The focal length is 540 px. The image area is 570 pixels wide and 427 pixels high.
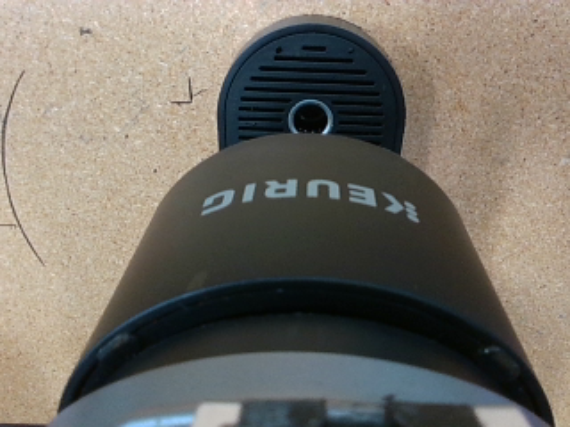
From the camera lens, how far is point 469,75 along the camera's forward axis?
35.7 cm

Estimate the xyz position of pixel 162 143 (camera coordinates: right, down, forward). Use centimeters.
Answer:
(-9.3, -4.9, 38.8)

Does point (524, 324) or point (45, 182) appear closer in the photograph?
point (45, 182)

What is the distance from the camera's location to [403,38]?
13.66 inches

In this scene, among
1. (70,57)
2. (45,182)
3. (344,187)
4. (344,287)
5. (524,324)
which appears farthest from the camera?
(524,324)

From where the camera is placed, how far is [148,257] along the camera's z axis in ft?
0.446

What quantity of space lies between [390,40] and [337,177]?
232 mm

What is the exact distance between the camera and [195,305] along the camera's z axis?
0.360ft

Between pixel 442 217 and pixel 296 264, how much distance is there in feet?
0.194

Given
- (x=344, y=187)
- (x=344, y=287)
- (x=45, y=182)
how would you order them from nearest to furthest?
(x=344, y=287) < (x=344, y=187) < (x=45, y=182)

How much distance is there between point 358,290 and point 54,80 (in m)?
0.331

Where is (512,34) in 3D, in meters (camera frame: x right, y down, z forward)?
(0.136, -0.112, 0.344)

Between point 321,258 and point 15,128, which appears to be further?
point 15,128

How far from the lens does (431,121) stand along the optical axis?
0.373 m

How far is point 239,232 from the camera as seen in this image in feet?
0.408

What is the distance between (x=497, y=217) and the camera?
0.409 metres

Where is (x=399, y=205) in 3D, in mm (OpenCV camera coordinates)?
(27, -2, 141)

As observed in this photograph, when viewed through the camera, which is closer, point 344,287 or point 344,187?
point 344,287

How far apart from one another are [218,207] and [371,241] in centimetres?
4.1

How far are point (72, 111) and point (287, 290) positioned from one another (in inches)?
12.70

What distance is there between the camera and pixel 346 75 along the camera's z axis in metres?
0.330

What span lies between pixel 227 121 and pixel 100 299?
21.2 centimetres

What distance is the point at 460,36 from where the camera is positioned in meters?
0.345
